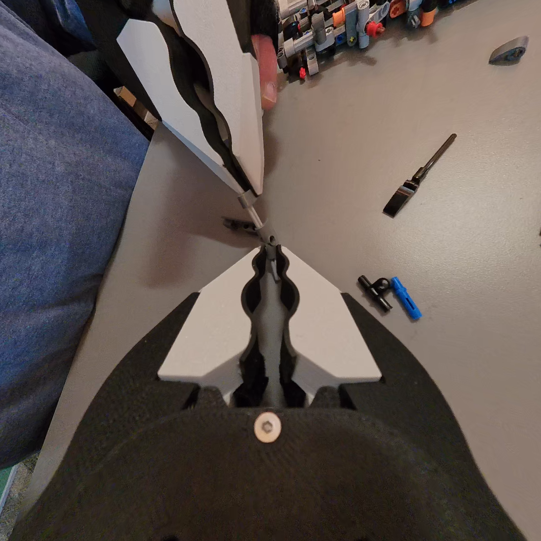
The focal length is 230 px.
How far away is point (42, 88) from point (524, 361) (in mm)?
366

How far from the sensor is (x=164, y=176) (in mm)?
243

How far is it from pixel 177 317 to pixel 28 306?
0.609 ft

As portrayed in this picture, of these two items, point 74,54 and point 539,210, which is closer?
point 539,210

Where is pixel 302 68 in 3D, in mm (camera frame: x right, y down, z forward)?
(27, -173, 194)

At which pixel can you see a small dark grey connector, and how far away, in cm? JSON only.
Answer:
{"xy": [270, 238], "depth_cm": 15.9}

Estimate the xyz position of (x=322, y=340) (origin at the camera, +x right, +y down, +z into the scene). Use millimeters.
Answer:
(17, 23, 74)

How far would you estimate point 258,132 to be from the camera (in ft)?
0.407

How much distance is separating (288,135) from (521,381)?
0.209m

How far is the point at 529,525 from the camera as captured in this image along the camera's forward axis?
0.089 m

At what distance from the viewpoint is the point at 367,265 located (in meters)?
0.139

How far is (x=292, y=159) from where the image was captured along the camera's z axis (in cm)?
18.2

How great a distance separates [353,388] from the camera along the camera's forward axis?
6.1 centimetres

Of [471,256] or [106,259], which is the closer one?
[471,256]

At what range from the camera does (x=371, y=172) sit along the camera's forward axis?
153 mm

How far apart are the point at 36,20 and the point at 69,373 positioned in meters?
0.358

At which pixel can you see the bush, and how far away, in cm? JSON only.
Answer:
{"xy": [246, 201], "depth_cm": 13.7}

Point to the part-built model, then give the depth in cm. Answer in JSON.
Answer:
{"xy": [336, 32], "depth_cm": 18.2}

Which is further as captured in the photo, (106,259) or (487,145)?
(106,259)

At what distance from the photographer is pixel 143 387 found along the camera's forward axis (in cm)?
6.0

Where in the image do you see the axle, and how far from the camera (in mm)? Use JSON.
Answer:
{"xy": [256, 218], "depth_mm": 145}
